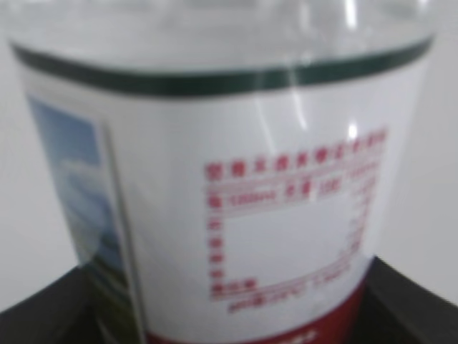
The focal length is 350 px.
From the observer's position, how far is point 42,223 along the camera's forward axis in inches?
14.34

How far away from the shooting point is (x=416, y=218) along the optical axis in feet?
1.016

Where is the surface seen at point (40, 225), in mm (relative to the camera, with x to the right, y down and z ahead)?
(-195, 68, 364)

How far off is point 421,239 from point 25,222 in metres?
0.382

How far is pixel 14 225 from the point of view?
0.367 meters

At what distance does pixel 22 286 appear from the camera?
35.5 cm

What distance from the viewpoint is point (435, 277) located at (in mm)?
306

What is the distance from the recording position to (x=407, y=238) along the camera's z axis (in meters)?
0.311

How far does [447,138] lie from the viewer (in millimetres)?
304

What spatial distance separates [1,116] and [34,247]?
5.88 inches

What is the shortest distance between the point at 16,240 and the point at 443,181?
0.414 m

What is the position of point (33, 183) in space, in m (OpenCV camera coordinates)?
(-0.207, 0.026, 0.374)

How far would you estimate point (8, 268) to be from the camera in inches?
14.17
